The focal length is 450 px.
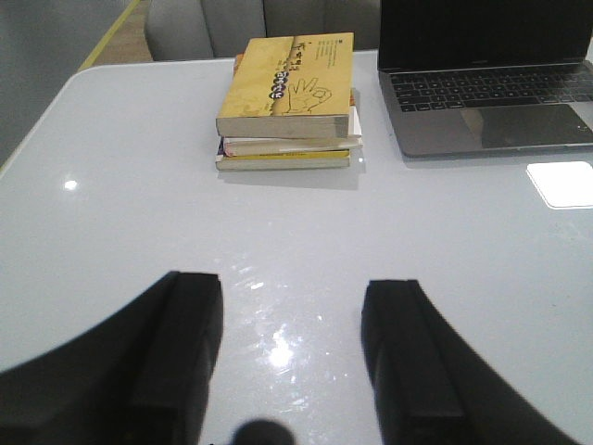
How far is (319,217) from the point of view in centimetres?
46.0

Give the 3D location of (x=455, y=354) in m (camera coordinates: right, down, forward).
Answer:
(0.029, 0.028, 0.085)

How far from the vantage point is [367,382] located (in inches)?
12.94

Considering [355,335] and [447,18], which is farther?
[447,18]

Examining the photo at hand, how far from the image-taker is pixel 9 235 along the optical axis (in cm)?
46.4

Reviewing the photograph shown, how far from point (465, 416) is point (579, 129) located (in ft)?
1.847

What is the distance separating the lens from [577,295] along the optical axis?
37.4 cm

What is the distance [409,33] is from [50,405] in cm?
66.1

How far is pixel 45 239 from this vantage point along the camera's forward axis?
45.7 cm

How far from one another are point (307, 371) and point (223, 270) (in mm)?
125

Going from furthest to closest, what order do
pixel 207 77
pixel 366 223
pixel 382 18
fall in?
pixel 207 77, pixel 382 18, pixel 366 223

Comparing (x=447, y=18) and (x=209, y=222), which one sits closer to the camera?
(x=209, y=222)

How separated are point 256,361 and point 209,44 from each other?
76.6cm

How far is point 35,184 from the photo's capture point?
20.66 inches

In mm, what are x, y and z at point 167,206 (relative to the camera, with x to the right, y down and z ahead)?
(-138, 5, 484)

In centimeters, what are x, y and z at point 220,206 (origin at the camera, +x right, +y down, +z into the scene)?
(-8.1, 0.5, 48.0)

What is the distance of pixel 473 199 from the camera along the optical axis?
0.466m

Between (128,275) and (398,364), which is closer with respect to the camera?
(398,364)

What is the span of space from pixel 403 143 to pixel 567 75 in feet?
0.934

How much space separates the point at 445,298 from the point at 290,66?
1.119 feet

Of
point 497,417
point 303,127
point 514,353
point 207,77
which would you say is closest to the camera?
point 497,417

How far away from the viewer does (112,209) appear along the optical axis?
1.591 ft

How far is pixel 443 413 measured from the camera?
0.071 m
